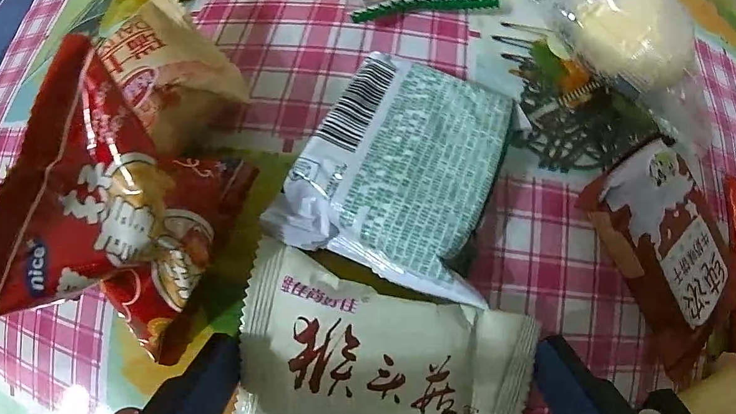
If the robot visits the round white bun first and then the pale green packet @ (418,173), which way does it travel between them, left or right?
left
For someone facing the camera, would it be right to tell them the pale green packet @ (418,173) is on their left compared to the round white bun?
no
